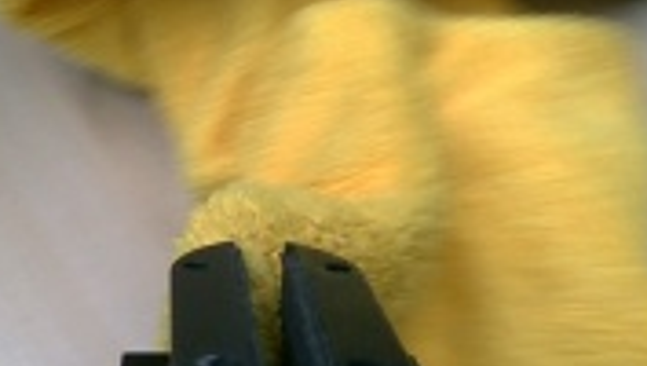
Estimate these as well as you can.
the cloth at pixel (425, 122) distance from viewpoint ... 17 cm
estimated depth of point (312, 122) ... 17 cm
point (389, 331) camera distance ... 8 cm
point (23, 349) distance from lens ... 17 cm
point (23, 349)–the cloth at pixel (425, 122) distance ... 10 cm
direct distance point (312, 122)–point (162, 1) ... 6 cm
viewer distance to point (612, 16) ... 23 cm
